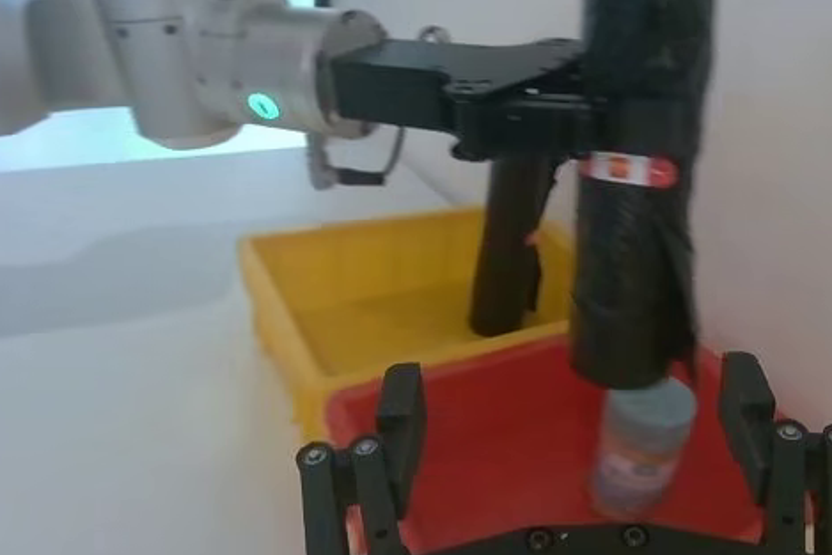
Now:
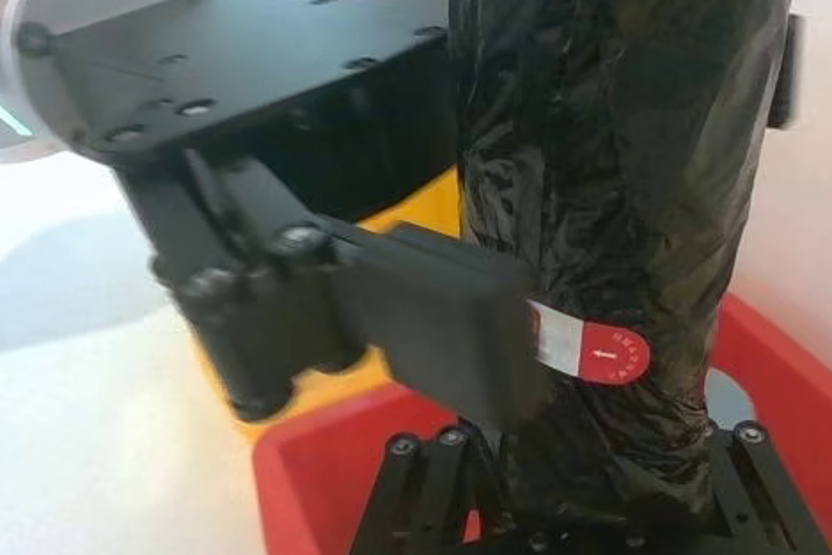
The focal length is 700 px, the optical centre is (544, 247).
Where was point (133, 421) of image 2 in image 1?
[198, 397]
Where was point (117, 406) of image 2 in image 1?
[184, 385]
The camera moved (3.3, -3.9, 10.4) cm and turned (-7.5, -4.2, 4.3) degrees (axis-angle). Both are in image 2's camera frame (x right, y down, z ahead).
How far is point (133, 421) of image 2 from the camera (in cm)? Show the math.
Match in image 1: (198, 397)
Lens distortion: small
With the camera's turn undone = (198, 397) rotated by (7.5, 4.2, -4.3) degrees = (274, 322)
Parallax in x = 274 − 133 = 141 px
Pixels from centre = 274 − 544 = -270 px
Depth = (focal length × move right − pixels from centre × move ahead) ÷ parallax = (700 × 3.3 − (-270) × 10.4) ÷ 141 = (2310 − (-2808)) ÷ 141 = 5118 ÷ 141 = 36.3 cm
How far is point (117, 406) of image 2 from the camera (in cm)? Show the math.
Match in image 1: (184, 385)
Lens distortion: small
With the camera's turn undone = (184, 385) rotated by (7.5, 4.2, -4.3) degrees = (260, 312)
Parallax in x = 260 − 117 = 143 px
Pixels from centre = 260 − 544 = -284 px
Depth = (focal length × move right − pixels from centre × move ahead) ÷ parallax = (700 × 3.3 − (-284) × 10.4) ÷ 143 = (2310 − (-2953.6)) ÷ 143 = 5263.6 ÷ 143 = 36.8 cm
